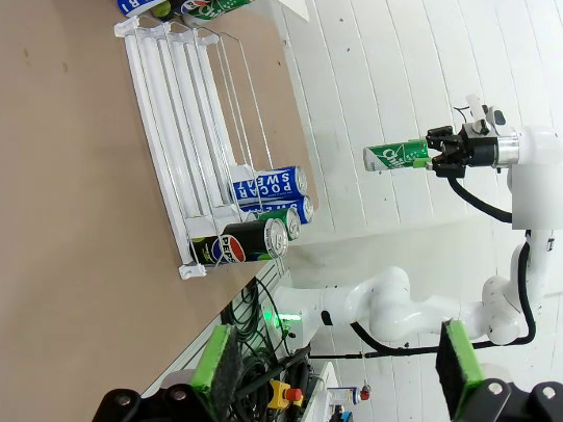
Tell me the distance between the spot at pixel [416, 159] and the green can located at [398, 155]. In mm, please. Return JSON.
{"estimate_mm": 38}
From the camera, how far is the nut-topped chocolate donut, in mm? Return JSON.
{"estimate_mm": null}
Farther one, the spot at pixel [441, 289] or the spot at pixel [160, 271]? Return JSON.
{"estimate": "spot at pixel [441, 289]"}
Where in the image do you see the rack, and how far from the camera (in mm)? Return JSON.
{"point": [186, 115], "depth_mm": 580}
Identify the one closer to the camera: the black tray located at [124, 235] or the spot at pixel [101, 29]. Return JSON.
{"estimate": null}
